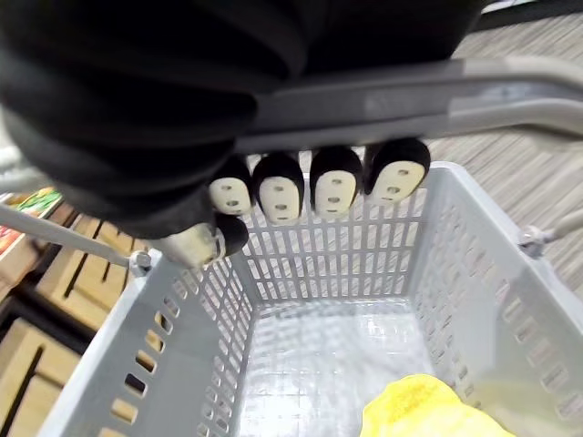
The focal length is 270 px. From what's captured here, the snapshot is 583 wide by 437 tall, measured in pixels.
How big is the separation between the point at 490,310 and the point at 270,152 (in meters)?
0.190

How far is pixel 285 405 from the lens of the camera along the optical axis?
308 millimetres

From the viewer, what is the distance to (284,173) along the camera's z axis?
8.0 centimetres

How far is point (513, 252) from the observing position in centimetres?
15.6

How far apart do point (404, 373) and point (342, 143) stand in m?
0.317

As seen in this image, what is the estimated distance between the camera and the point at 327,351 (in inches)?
13.35

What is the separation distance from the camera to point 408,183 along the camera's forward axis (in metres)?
0.084

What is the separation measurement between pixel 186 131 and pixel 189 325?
0.727 feet

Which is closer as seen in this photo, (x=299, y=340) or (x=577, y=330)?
(x=577, y=330)

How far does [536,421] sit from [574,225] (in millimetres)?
110

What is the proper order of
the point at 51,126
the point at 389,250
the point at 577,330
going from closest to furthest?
the point at 51,126, the point at 577,330, the point at 389,250

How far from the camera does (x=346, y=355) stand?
1.086 ft

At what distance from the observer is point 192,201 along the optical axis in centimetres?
7.2

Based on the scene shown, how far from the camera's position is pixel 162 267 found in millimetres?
216

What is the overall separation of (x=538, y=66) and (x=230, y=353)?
12.77 inches

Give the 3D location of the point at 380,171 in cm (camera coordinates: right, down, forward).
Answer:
(2.8, -1.7, 8.1)

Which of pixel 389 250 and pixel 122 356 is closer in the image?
pixel 122 356

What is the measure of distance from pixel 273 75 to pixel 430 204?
254 millimetres

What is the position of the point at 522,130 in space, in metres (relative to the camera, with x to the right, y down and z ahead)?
(0.061, -0.025, 0.069)

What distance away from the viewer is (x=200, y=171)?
0.203 ft

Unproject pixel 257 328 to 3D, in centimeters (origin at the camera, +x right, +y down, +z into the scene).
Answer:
(-3.7, 13.5, 37.5)

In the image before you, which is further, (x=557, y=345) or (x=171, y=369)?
(x=171, y=369)

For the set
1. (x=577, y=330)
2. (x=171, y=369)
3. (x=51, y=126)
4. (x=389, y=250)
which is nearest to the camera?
(x=51, y=126)
